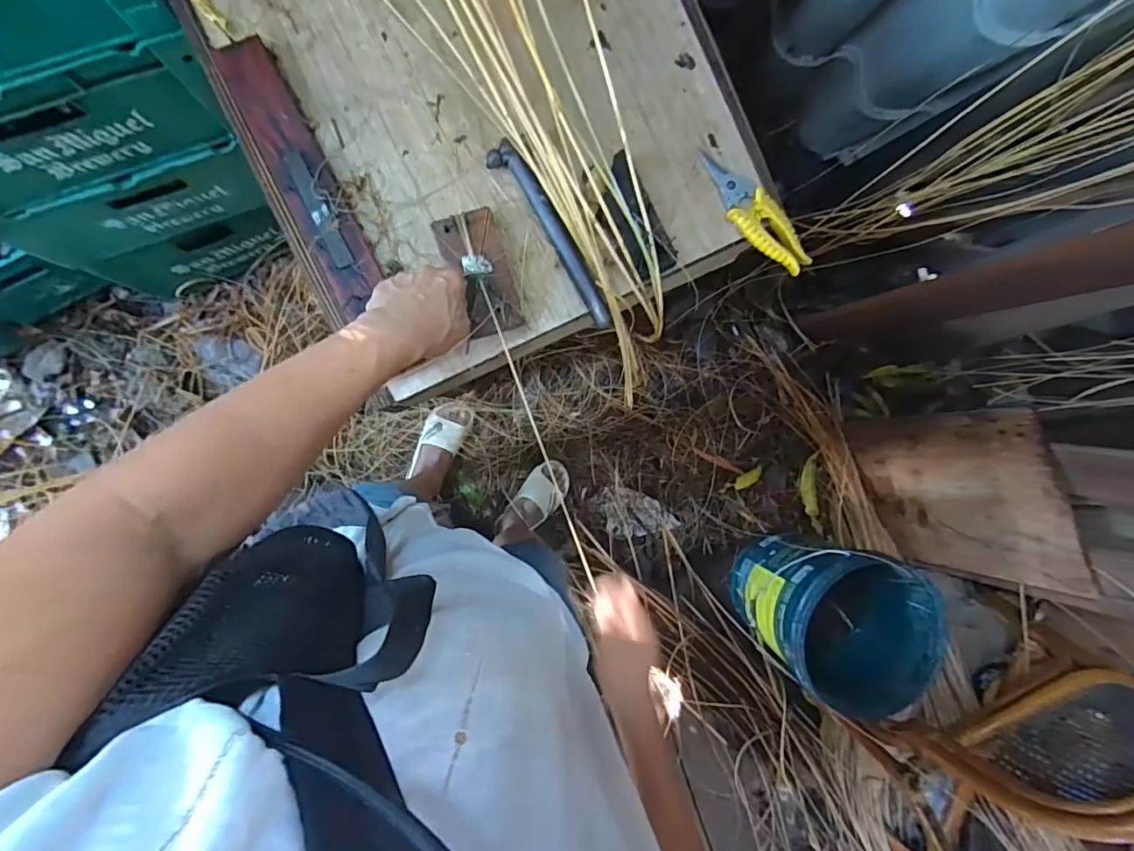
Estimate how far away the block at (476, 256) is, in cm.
52.6
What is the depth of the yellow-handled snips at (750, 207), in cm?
55.7
